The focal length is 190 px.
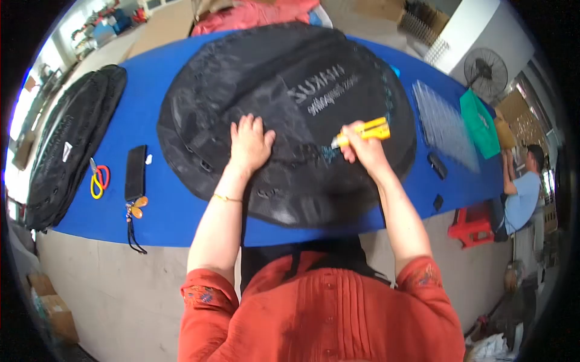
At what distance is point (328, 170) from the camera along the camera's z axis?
43.2 cm

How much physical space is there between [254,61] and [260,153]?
42.4 cm

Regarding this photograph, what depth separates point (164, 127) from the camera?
0.431 metres

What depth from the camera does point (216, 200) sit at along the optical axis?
0.346 meters

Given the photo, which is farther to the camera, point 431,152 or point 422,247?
point 431,152

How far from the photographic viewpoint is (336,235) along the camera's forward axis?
0.439 metres

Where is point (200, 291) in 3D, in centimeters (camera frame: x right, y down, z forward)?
(-14.1, 16.7, 24.1)

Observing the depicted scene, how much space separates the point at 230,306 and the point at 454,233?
1.903 metres

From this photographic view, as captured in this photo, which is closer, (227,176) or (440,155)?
(227,176)

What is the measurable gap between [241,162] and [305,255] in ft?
0.873

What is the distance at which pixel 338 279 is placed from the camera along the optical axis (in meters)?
0.277

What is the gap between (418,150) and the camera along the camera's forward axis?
50.0 cm

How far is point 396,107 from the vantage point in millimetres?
539

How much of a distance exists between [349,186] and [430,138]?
1.373ft

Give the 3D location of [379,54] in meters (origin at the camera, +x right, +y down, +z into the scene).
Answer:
(0.440, -0.641, 0.627)

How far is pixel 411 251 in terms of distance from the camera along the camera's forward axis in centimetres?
30.8

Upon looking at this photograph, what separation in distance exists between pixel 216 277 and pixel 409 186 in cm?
55.4

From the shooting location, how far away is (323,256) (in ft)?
1.391

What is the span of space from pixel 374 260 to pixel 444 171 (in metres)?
0.720

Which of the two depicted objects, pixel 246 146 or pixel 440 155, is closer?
pixel 246 146

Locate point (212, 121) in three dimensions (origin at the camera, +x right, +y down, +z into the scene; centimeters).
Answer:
(-20.1, -18.1, 44.5)
